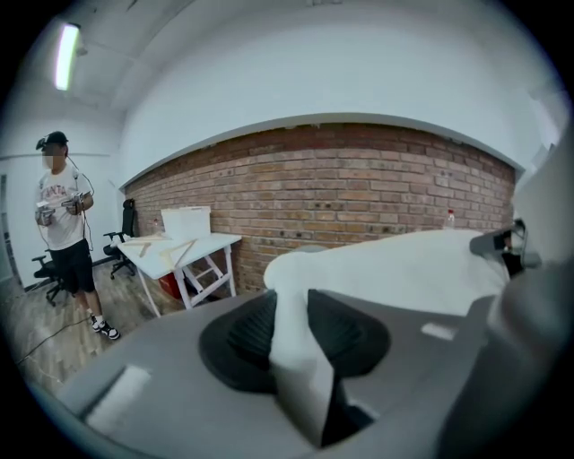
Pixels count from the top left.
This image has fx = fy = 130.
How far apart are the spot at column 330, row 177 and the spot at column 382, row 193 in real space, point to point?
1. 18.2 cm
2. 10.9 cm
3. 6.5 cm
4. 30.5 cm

4

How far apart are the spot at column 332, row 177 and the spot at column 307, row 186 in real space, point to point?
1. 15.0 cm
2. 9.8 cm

1

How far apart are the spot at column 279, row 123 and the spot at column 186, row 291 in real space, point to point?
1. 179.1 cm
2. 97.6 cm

2

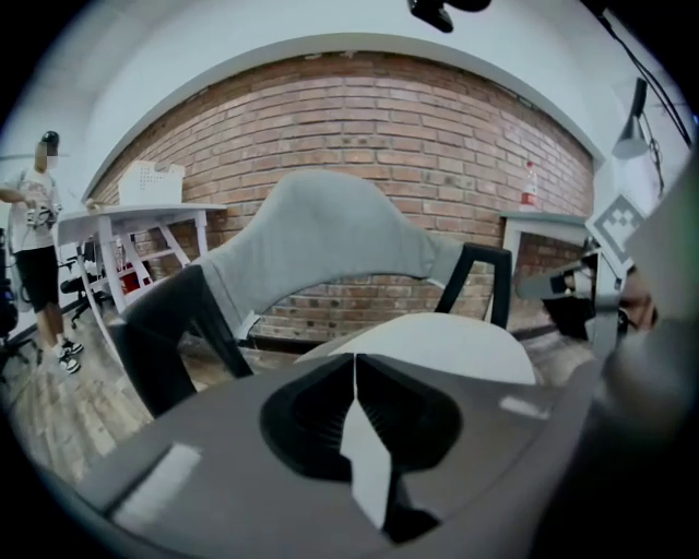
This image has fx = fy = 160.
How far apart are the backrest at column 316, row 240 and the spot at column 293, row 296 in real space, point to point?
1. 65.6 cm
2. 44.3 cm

2

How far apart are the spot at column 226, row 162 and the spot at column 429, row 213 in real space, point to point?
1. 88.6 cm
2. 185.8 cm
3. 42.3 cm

1

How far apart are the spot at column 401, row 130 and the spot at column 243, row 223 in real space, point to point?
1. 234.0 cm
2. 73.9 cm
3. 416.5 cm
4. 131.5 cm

2

